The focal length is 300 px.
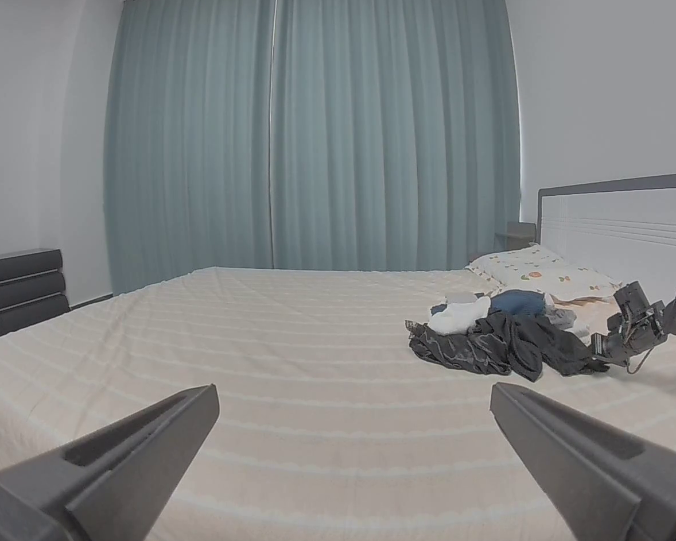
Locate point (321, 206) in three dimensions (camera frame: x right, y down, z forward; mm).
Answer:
(-116, -426, 1958)

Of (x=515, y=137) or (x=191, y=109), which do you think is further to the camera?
(x=191, y=109)

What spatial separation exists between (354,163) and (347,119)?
1.015 ft

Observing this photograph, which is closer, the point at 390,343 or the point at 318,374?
the point at 318,374

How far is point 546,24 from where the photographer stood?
41.42 inches

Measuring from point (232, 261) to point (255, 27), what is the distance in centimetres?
176.7

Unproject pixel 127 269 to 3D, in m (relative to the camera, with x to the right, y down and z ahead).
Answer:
(-1.860, 0.017, 2.319)

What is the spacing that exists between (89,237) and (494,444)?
297.2 centimetres

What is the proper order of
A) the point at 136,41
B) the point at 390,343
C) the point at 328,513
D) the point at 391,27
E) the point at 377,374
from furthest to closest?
the point at 136,41 → the point at 391,27 → the point at 390,343 → the point at 377,374 → the point at 328,513

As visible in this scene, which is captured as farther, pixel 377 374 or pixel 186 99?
pixel 186 99

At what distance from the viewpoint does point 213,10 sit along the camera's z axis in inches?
69.23

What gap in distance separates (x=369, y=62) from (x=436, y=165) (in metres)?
0.839

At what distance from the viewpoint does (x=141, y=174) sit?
211.4 cm

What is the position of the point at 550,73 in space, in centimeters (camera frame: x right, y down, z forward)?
(113.7, -103.7, 116.0)

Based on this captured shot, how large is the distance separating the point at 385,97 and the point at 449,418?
6.221 ft

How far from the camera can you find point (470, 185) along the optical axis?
5.922 ft

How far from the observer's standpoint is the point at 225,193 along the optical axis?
2.036m

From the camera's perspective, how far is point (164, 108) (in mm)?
1977

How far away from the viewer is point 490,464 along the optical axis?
0.340 meters

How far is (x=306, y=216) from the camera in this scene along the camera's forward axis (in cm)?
198.7

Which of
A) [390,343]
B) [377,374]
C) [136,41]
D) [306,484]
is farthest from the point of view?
[136,41]

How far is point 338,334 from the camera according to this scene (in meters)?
0.817

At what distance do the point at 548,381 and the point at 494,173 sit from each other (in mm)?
1653
